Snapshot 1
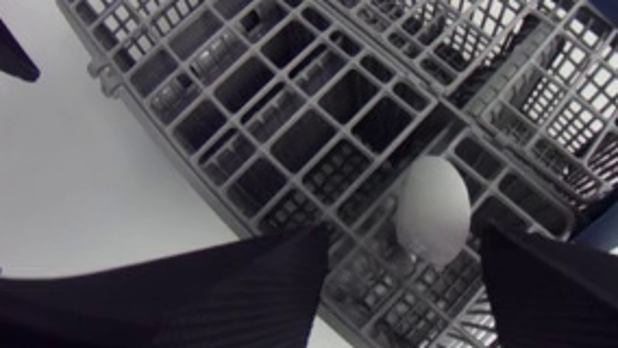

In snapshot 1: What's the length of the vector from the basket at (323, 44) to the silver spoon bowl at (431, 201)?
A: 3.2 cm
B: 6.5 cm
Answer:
B
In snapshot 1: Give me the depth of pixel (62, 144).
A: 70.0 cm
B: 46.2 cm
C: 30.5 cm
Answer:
C
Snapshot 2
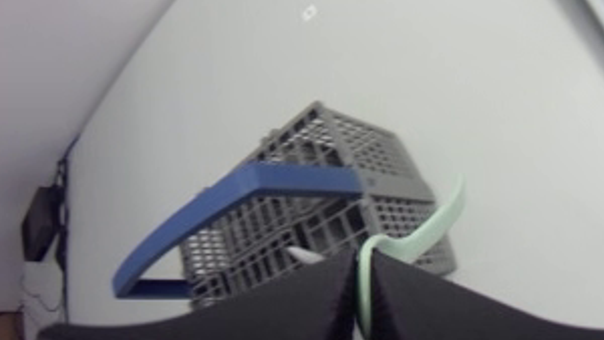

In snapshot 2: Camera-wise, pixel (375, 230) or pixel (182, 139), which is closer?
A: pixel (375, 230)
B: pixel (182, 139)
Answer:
A
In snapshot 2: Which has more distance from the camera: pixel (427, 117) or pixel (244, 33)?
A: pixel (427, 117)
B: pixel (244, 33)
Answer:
B
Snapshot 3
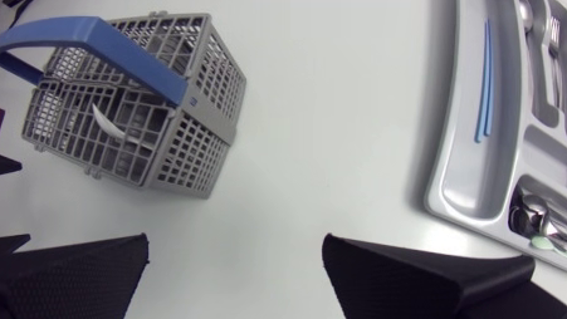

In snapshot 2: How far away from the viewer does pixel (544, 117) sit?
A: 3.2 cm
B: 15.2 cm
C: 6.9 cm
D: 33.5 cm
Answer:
D
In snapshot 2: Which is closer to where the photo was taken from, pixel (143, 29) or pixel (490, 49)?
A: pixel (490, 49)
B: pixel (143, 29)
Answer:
A
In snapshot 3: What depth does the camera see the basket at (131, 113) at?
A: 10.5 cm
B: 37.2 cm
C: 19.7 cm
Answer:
C
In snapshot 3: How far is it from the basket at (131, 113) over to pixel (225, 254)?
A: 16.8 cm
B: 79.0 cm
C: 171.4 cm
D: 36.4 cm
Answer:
A
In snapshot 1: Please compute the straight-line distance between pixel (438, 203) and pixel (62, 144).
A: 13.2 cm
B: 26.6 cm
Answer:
B
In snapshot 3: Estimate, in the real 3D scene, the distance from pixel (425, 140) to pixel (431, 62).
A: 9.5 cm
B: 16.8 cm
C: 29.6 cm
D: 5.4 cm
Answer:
A
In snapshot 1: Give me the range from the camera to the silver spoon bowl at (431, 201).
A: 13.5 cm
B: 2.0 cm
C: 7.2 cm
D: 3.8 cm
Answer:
A
